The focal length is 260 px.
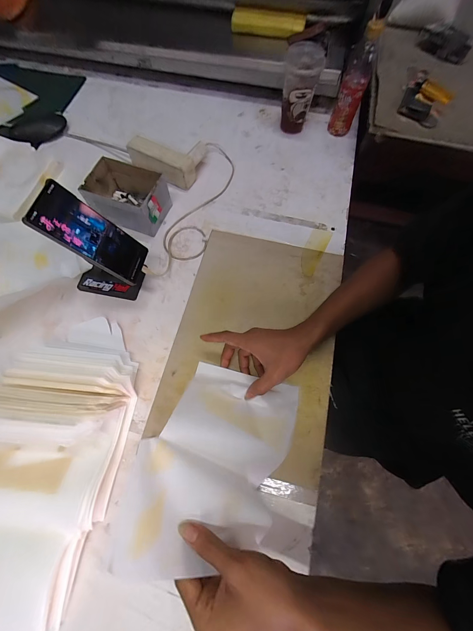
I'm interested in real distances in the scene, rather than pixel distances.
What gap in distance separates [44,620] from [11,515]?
0.129m

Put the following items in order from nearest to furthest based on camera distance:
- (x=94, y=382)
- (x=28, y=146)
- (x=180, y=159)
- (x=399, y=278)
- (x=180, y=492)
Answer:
(x=180, y=492) → (x=94, y=382) → (x=399, y=278) → (x=180, y=159) → (x=28, y=146)

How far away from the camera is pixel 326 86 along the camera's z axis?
642 millimetres

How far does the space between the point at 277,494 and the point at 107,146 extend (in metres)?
0.854

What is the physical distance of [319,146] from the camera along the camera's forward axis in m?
0.660

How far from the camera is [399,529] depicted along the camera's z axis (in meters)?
0.961

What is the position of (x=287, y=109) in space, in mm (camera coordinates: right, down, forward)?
(123, -496, 616)

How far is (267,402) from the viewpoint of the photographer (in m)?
0.393

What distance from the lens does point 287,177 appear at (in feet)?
2.019

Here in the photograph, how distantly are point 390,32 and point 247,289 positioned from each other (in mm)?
818

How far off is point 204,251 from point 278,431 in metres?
0.368

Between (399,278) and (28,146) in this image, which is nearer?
(399,278)

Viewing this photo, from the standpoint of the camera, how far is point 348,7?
572mm

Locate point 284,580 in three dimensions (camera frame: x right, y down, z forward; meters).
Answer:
(0.046, 0.253, 0.244)

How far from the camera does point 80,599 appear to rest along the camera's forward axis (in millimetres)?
346

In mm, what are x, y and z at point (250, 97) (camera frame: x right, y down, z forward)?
(40, -635, 745)

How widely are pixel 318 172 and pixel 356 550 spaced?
1273mm

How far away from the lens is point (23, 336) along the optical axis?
18.29 inches

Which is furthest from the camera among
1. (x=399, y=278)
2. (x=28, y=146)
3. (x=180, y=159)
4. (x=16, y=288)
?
(x=28, y=146)

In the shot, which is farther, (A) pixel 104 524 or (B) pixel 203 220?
(B) pixel 203 220

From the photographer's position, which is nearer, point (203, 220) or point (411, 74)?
point (203, 220)

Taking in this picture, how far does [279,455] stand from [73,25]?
46.10 inches

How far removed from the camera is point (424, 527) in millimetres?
955
